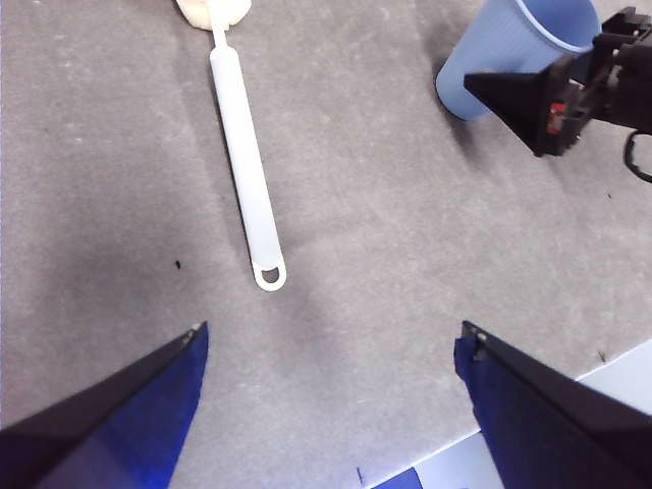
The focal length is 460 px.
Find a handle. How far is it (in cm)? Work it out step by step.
Position in the image: (266, 254)
Edge pixels: (219, 46), (274, 290)
Size in pixels = sqrt((274 - 219)^2 + (290 - 46)^2) = 250 px
Physical size ≈ 16.8 cm
Distance = focal length * physical size / size in pixels = 460 * 16.8 / 250 = 30.9 cm
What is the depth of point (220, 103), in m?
0.305
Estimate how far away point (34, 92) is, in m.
0.277
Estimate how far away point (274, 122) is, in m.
0.331
